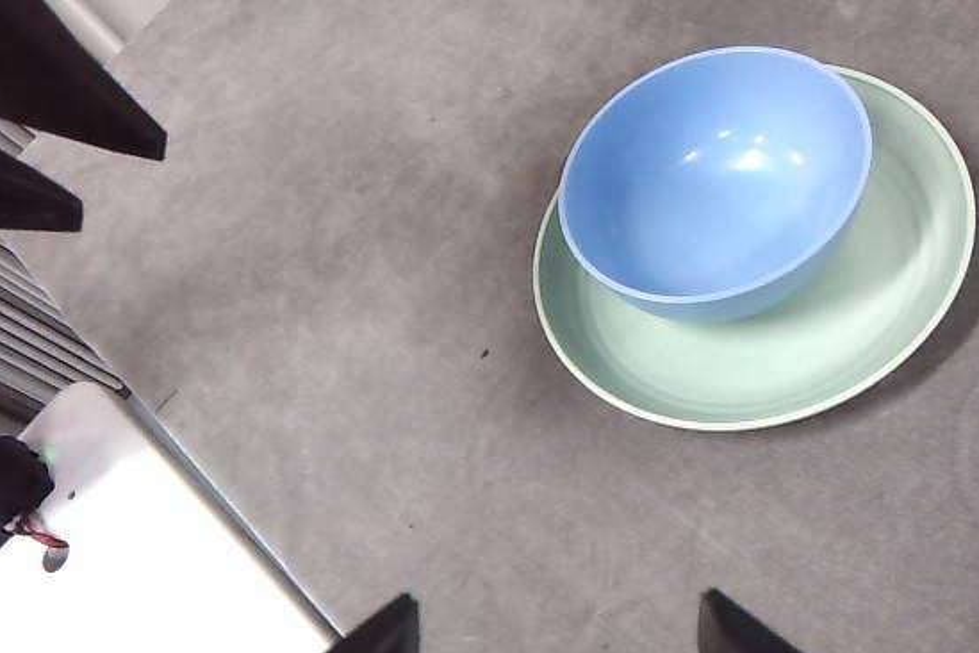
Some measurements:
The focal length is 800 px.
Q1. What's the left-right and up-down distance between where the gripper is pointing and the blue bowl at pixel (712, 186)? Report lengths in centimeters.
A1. right 7.9 cm, up 3.8 cm

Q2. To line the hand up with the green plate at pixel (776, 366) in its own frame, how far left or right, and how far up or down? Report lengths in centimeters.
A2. right 10.0 cm, down 3.5 cm

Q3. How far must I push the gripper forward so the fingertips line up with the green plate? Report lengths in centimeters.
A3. approximately 24.6 cm

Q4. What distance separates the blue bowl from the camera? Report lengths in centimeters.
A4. approximately 40.5 cm

